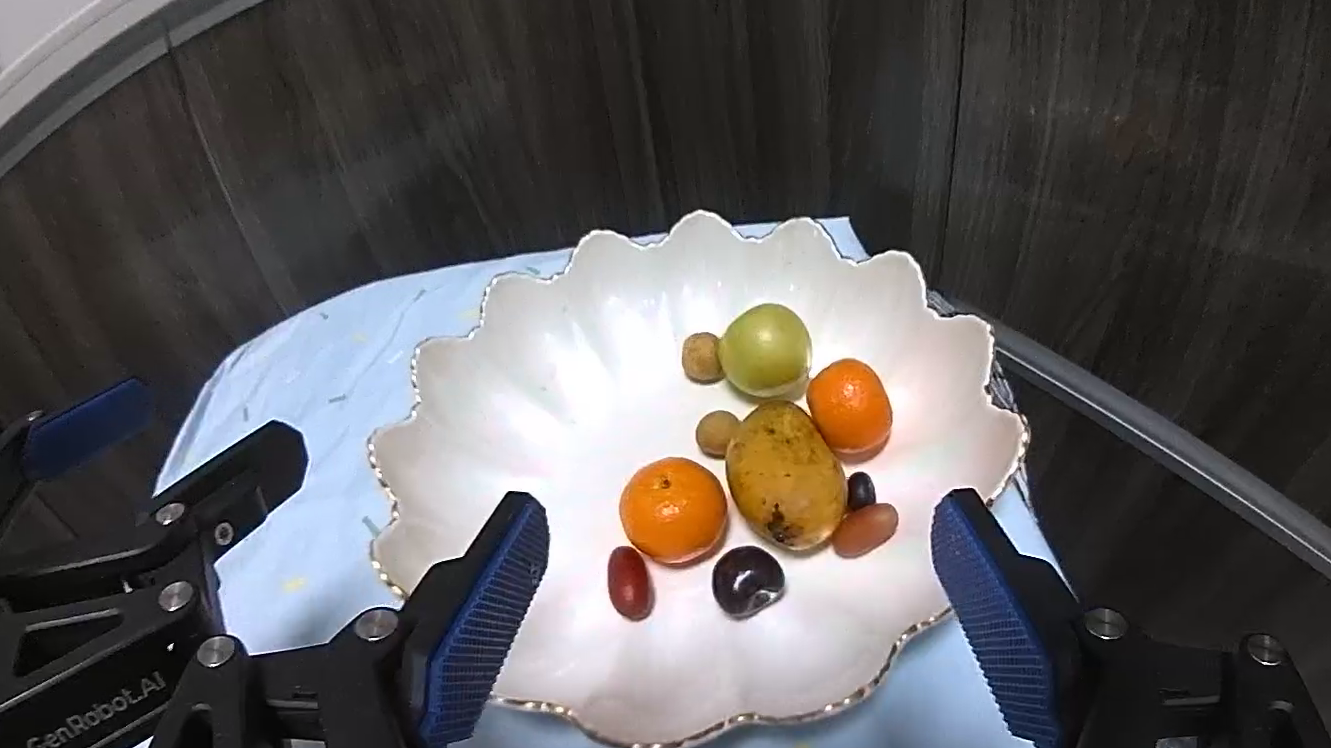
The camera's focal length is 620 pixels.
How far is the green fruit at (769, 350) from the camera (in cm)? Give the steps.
Actual size ≈ 4.6 cm
Endpoints: (719, 350), (810, 350)
Size in the image = 810 - 719 = 91 px
Distance from the camera = focal length * actual size / size in the image = 620 * 4.6 / 91 = 31.3 cm
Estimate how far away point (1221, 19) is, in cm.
20.6
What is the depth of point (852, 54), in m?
0.41
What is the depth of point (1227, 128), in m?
0.23
